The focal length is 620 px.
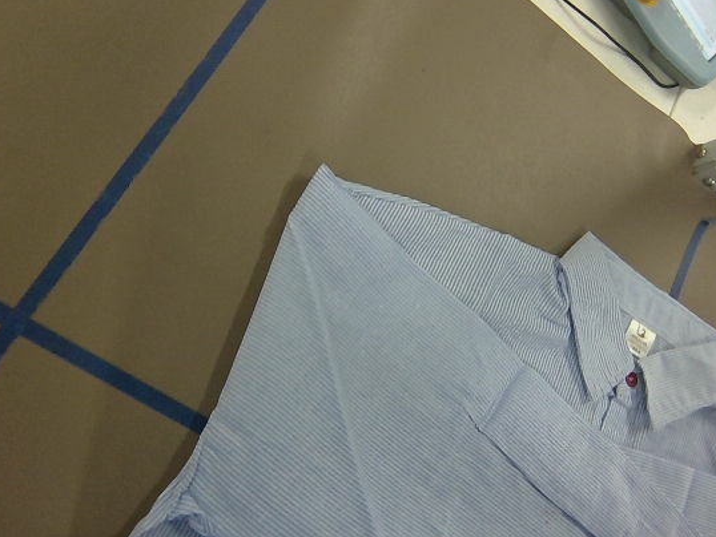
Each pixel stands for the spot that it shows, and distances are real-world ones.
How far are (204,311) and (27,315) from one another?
92 mm

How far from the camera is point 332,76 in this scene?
42.2 cm

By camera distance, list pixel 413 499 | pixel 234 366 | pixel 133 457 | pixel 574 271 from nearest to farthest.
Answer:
1. pixel 133 457
2. pixel 234 366
3. pixel 413 499
4. pixel 574 271

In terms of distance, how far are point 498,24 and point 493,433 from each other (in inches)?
12.23

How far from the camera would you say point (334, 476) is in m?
0.38

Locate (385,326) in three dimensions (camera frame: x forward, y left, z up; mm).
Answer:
(409, -18, -38)

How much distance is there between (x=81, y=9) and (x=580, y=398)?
42.3cm

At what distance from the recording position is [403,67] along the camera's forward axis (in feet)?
1.46

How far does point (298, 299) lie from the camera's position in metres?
0.39

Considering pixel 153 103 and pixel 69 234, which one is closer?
pixel 69 234

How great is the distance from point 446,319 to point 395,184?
0.329 ft

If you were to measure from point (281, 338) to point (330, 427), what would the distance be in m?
0.06

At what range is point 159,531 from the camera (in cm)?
34.3

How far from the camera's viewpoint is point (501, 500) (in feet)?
1.38

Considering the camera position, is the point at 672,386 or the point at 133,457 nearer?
the point at 133,457

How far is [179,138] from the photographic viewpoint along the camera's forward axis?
37.7 cm

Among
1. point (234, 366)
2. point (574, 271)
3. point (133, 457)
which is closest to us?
point (133, 457)

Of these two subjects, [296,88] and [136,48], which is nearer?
[136,48]

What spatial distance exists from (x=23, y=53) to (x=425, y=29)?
26.6cm

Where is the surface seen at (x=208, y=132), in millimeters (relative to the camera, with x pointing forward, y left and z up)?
(384, 92, 84)

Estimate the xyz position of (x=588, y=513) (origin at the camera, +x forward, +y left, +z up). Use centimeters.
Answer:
(44.3, -16.6, -17.7)

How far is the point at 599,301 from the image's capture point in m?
0.47

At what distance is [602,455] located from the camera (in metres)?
0.45
